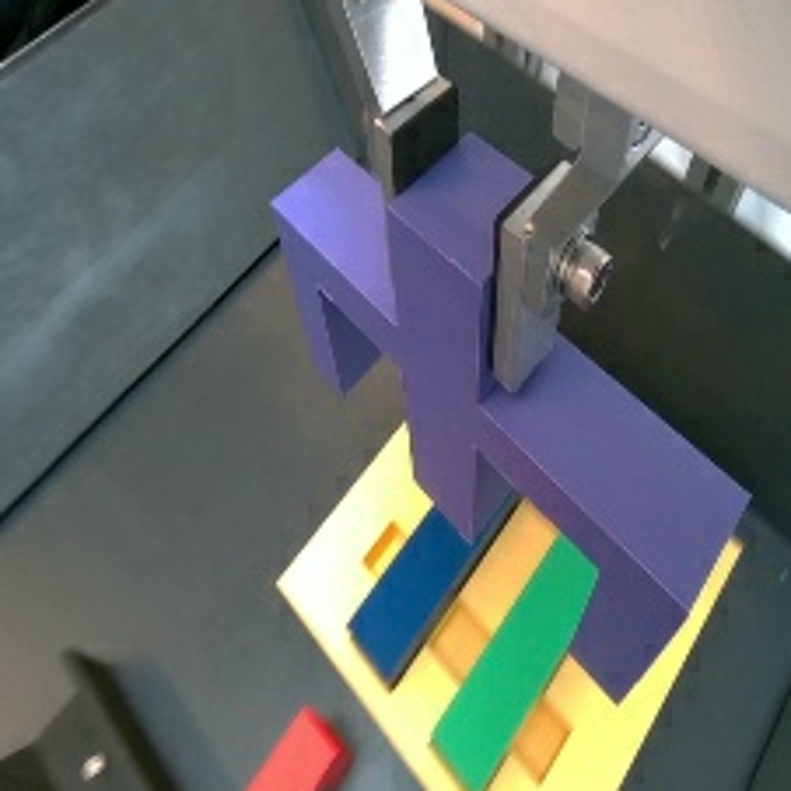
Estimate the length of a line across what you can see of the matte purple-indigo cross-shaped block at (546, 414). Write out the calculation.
Real size ≈ 15.4 cm
Endpoints: (326, 160), (697, 588)
Size in the image = √((697 - 326)² + (588 - 160)²) = 566 px
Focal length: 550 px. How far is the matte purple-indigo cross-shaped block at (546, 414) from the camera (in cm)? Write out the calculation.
Distance from the camera = focal length × real size / size in the image = 550 × 15.4 / 566 = 15.0 cm
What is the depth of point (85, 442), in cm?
48.6
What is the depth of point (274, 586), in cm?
43.4
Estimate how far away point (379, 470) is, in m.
0.409
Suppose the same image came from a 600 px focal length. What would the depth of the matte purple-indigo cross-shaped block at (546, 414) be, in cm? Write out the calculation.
Distance from the camera = focal length × real size / size in the image = 600 × 15.4 / 566 = 16.3 cm
